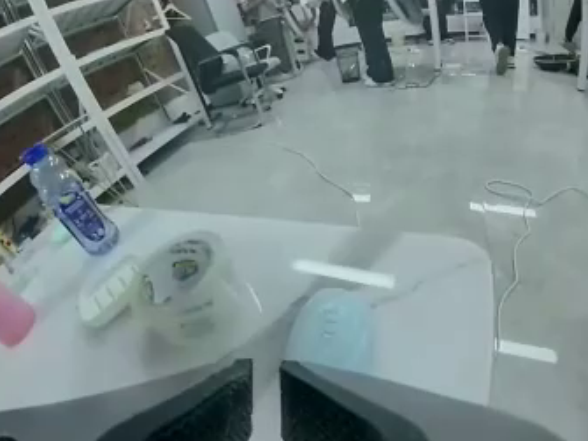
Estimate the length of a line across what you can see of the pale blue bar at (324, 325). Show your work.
Real size ≈ 5.8 cm
Endpoints: (295, 321), (373, 333)
Apparent size = √((373 - 295)² + (333 - 321)²) = 79 px
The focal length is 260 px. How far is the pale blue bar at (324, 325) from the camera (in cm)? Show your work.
Distance = focal length · real size / apparent size = 260 · 5.8 / 79 = 19.1 cm
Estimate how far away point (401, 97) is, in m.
1.700
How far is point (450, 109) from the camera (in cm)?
134.8
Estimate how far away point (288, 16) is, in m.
2.965
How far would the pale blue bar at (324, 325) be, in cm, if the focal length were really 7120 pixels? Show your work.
Distance = focal length · real size / apparent size = 7120 · 5.8 / 79 = 522.7 cm
